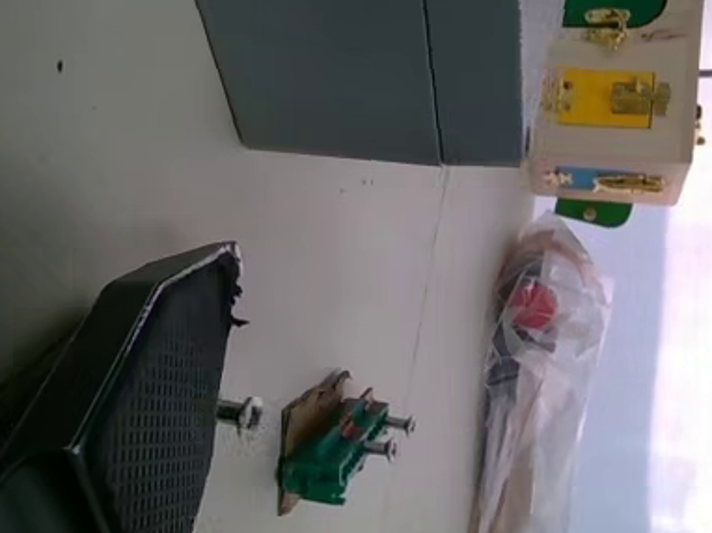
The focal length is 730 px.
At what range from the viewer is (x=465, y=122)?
131 millimetres

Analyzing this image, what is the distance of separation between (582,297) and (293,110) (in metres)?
0.437

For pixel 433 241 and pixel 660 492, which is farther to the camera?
pixel 660 492

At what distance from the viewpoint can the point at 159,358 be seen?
2.93 inches

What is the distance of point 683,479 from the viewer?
685mm

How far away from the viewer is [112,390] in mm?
66

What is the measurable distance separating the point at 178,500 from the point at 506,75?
3.27 inches

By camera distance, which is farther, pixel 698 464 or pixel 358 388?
pixel 698 464

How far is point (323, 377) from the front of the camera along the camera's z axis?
0.720ft

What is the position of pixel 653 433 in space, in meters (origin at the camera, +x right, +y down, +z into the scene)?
(0.280, 0.157, 0.693)

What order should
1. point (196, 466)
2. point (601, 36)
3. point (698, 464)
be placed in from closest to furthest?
1. point (196, 466)
2. point (601, 36)
3. point (698, 464)

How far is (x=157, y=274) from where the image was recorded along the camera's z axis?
0.082 metres

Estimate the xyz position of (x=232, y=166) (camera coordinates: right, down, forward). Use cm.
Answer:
(-2.5, -2.0, 14.6)

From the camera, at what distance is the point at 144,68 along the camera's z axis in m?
0.112

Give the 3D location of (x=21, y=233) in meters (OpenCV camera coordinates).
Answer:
(-0.041, -0.004, 0.089)

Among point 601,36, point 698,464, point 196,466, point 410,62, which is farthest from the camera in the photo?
point 698,464

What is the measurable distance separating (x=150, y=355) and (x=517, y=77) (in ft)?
0.260

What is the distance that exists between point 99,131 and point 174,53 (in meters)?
0.024

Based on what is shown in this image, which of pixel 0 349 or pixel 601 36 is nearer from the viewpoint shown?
pixel 0 349

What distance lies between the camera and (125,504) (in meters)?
0.068

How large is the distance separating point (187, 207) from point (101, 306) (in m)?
0.056

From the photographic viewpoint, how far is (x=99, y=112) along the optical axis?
0.103 m

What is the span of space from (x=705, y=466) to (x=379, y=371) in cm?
53.5
